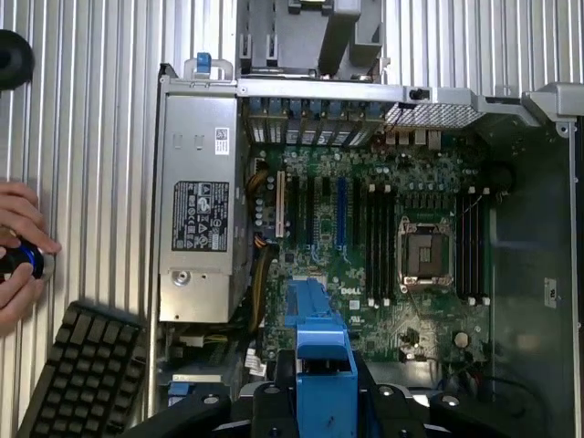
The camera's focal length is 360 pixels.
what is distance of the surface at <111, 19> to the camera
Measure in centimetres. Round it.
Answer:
Somewhere near 50 centimetres.
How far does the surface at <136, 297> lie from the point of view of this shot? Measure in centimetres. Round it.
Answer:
I'd estimate 48 centimetres.
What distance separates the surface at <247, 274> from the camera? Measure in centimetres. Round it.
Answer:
I'd estimate 44 centimetres.
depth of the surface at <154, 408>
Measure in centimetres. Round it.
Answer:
Maybe 32 centimetres.
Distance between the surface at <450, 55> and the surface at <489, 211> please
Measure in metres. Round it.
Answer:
Best guess: 0.24 metres.
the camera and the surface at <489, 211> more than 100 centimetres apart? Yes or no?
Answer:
no
